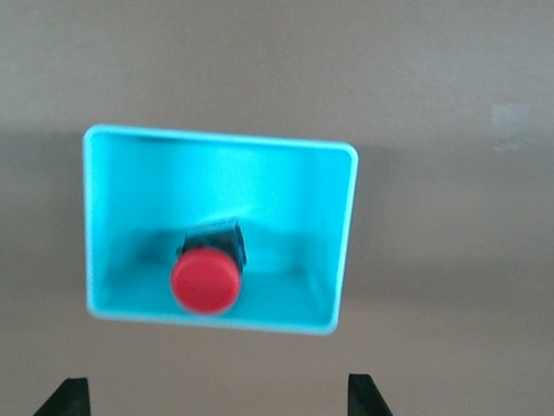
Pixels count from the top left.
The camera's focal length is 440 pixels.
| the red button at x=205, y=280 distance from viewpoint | 22.9 centimeters |
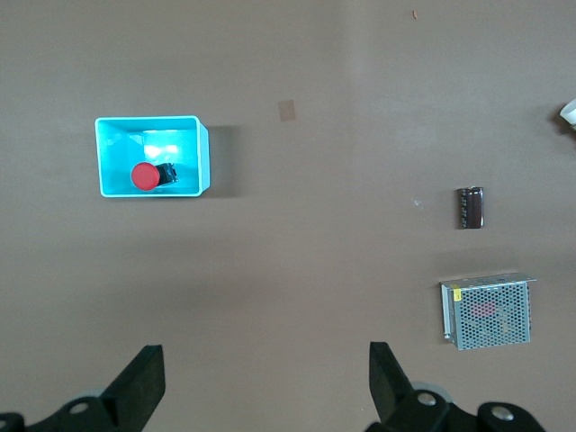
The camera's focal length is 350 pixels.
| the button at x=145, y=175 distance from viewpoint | 46.9 centimeters |
